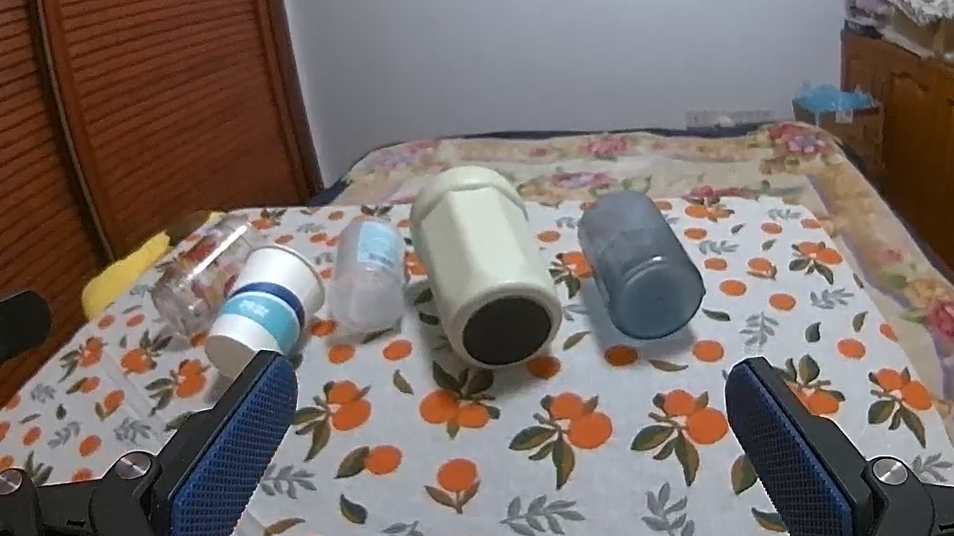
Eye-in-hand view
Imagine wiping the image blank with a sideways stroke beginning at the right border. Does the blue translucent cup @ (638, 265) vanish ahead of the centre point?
yes
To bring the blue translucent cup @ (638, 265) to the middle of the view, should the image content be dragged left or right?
left
